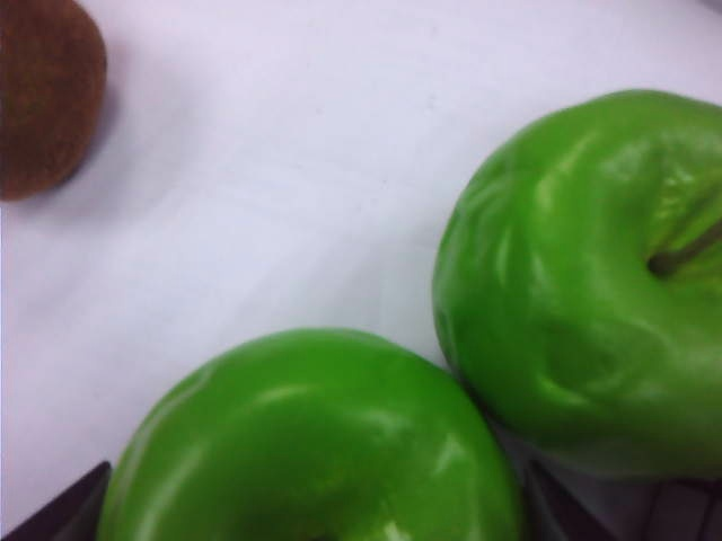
Operator: The gripper should point straight at the kiwi. How far must it move in each in-plane direction?
Robot: Left: 0.080 metres and up: 0.062 metres.
Operator: if the hand moves 0.04 metres straight ahead, does it still fall short of the kiwi
Yes or no?
Robot: Yes.
